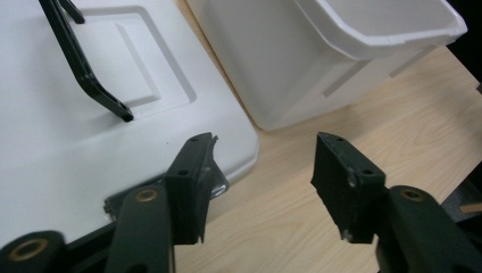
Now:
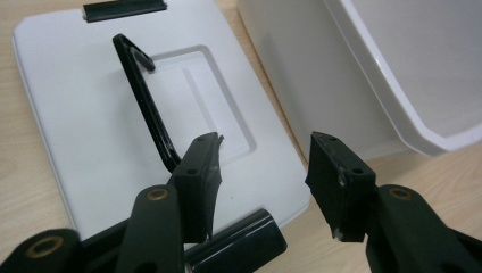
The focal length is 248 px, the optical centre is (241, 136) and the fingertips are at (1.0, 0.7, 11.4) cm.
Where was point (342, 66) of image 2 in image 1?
out of view
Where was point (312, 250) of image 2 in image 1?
[264, 210]
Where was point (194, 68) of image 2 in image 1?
[131, 27]
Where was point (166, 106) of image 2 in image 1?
[96, 56]
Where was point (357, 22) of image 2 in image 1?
out of view
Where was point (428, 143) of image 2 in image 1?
[347, 36]
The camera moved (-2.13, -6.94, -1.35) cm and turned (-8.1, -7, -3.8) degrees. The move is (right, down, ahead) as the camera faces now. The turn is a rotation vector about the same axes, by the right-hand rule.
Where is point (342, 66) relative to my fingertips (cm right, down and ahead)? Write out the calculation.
Same point in image 1: out of view, so can't triangulate
Depth ~ 16.6 cm
Right of the camera = (x - centre x) * depth / focal length = (342 - 241) * 16.6 / 248 = 6.8 cm
Down from the camera = (y - centre y) * depth / focal length = (66 - 136) * 16.6 / 248 = -4.7 cm
Offset = (right, down, depth) - fingertips = (6.8, -4.7, 16.6) - (1.0, 0.7, 11.4) = (5.8, -5.4, 5.2) cm
Between the fingers? no
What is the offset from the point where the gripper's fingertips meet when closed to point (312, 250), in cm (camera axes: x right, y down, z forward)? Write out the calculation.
Same point in image 1: (264, 210)
Lens distortion: small
With the camera's turn undone = (264, 210) rotated by (8.1, 7, 3.8) degrees = (290, 176)
Shift in y = 176 - 250 = -74 px
Pixels from centre = 176 - 136 = 40 px
Depth = (focal length * move down - pixels from centre * move ahead) / shift = (248 * (-6.94) - 40 * (-1.35)) / (-74) = (-1721.12 - (-54)) / (-74) = -1667.12 / (-74) = 22.5 cm
Right of the camera = (x - centre x) * depth / focal length = (312 - 241) * 22.5 / 248 = 6.4 cm
Down from the camera = (y - centre y) * depth / focal length = (250 - 136) * 22.5 / 248 = 10.3 cm
Offset = (right, down, depth) - fingertips = (6.4, 10.3, 22.5) - (1.0, 0.7, 11.4) = (5.4, 9.6, 11.1) cm
Between the fingers? no
